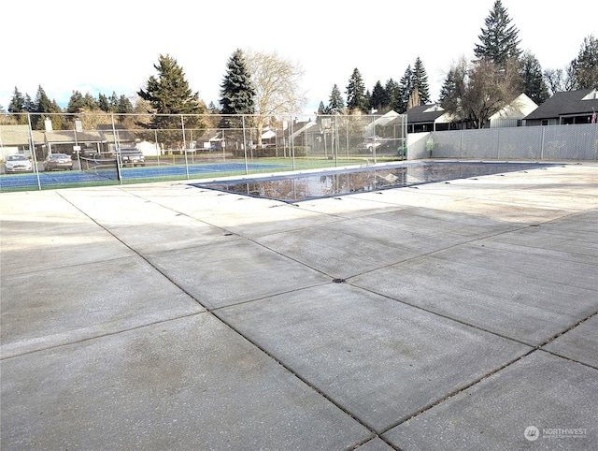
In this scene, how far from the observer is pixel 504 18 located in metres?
57.1

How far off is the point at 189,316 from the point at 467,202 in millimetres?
7244

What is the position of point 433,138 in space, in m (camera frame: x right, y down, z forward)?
(8.64, -5.63, 26.66)

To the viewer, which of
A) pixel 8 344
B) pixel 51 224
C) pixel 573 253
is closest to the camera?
pixel 8 344

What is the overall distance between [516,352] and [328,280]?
6.59 ft

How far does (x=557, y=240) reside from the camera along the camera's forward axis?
5684 millimetres

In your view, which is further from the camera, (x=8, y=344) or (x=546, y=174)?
(x=546, y=174)

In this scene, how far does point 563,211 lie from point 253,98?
35774 millimetres

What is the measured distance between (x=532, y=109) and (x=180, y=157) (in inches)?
1517

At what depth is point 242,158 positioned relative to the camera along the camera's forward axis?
2500 cm

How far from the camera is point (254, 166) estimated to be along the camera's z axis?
23828mm

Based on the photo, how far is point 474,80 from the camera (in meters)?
34.5

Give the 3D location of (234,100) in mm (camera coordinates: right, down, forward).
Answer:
(-6067, -11653, 38656)

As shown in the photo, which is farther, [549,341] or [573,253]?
[573,253]

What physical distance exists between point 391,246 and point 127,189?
1133 cm

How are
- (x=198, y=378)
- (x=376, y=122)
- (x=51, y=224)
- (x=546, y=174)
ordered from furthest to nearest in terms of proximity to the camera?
(x=376, y=122)
(x=546, y=174)
(x=51, y=224)
(x=198, y=378)

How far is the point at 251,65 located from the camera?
4041 cm

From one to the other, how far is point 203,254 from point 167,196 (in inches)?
267

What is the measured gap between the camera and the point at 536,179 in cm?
1304

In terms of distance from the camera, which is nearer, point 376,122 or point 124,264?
point 124,264

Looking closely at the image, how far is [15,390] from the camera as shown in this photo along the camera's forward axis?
2.55 metres

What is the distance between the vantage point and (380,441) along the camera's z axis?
203 centimetres

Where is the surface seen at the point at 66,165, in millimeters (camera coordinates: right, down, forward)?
(-14151, -3673, 25219)
